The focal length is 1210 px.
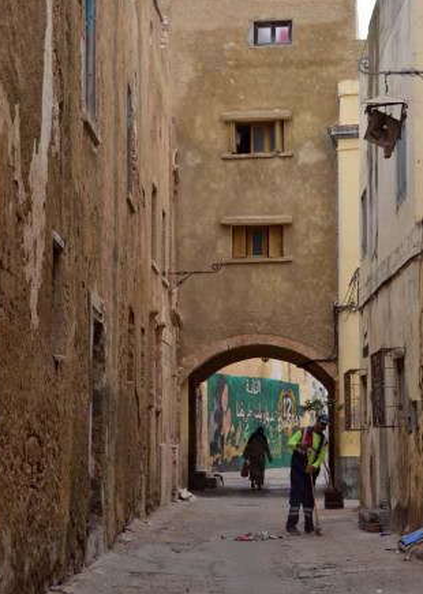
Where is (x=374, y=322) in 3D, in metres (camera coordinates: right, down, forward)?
(2.57, 0.41, 19.09)

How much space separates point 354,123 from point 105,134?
14.4 meters

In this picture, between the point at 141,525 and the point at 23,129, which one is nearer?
the point at 23,129

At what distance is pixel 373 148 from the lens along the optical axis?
19182 millimetres

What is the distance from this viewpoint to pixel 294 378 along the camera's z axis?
59.6 meters

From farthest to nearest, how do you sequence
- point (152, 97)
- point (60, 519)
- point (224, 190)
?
point (224, 190), point (152, 97), point (60, 519)

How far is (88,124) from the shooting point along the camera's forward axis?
1202cm

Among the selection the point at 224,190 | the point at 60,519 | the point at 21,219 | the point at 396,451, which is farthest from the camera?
the point at 224,190

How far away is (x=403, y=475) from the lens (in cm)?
1543

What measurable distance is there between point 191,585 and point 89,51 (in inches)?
221

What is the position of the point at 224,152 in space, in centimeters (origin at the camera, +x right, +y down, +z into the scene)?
(30, -331, 2773)

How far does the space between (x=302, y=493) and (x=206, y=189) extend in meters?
12.6

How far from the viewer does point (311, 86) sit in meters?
27.8

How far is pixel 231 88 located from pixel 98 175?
614 inches

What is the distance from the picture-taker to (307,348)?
2718 centimetres

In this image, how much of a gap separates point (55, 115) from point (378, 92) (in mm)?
9239

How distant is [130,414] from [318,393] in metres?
47.4

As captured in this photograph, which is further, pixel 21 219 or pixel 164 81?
pixel 164 81

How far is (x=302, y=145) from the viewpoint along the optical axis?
27608 mm

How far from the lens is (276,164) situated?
27.7 meters

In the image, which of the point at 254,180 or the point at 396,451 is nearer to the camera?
the point at 396,451

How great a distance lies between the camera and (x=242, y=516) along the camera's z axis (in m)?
20.8

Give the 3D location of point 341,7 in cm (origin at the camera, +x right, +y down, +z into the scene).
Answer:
(302, -671, 2809)
